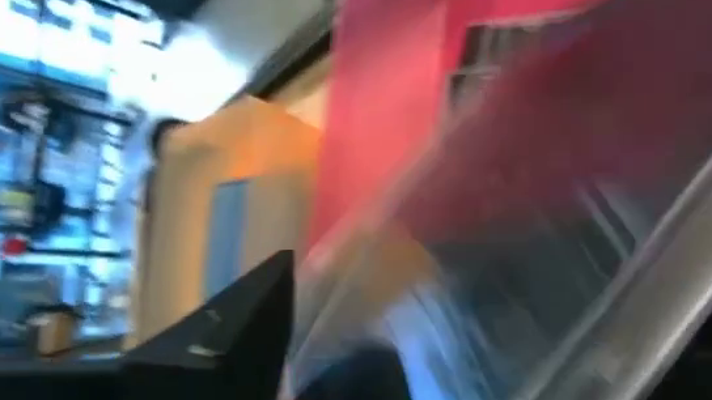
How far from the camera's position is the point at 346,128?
0.925ft

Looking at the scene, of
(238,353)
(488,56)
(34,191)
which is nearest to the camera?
(238,353)

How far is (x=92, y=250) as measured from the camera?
2.944m

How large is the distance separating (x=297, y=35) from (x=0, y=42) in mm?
3605

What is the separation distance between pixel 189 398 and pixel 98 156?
139.42 inches

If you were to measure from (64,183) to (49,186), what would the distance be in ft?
0.316

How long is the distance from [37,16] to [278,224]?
12.111 ft

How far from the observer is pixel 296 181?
0.290m

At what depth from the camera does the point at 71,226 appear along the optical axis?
2.908 m

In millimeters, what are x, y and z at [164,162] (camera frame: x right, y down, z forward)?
(-186, -36, 405)

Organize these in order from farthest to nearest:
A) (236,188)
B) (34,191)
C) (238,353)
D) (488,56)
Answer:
1. (34,191)
2. (236,188)
3. (488,56)
4. (238,353)

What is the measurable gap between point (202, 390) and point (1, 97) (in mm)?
3754

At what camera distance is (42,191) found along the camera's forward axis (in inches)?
111.68

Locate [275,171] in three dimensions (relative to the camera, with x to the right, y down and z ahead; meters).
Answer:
(-0.054, -0.019, 0.281)

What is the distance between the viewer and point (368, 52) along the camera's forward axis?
278 mm

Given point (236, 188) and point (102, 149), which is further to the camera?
point (102, 149)

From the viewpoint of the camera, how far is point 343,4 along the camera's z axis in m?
0.274

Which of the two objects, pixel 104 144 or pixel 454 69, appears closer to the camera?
pixel 454 69

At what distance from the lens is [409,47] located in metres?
0.256

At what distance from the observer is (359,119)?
10.91 inches

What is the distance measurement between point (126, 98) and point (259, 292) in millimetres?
3598

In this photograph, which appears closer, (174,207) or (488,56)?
(488,56)

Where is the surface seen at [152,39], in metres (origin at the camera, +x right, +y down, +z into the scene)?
(-1.589, -1.251, 3.247)
